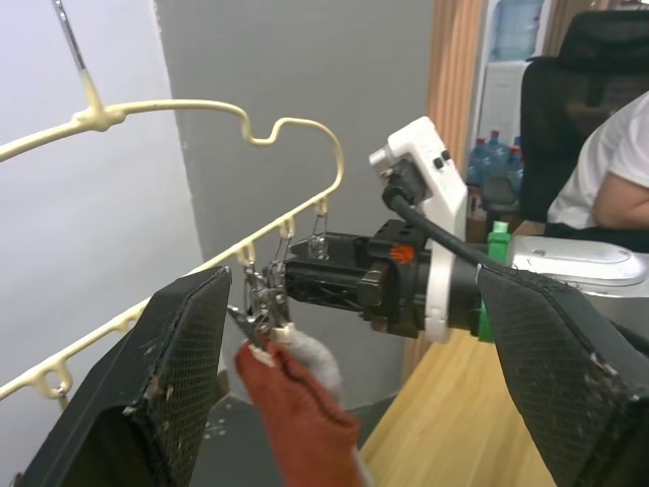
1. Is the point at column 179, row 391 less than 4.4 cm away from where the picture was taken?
no
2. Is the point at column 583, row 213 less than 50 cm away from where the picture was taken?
no
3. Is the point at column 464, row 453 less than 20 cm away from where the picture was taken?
no
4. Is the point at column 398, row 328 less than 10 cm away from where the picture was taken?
no
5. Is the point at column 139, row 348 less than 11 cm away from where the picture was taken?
yes
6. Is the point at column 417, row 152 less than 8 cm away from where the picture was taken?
no
